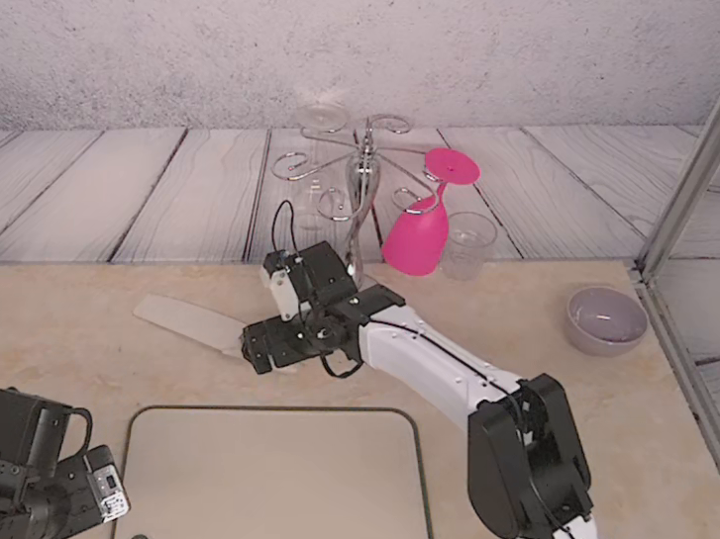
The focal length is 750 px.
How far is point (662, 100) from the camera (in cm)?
104.8
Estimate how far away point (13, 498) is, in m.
0.547
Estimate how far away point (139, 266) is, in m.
1.262
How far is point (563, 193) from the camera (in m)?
1.172
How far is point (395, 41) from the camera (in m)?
0.985
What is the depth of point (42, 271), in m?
1.253
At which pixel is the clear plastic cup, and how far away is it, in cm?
(470, 233), 122.1 cm
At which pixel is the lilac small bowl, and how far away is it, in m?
(602, 320), 1.115 m
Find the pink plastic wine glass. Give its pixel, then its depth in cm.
(415, 242), 105.0 cm
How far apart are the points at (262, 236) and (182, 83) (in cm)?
30.3
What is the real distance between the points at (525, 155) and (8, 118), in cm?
76.0
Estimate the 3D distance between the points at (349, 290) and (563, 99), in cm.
46.2
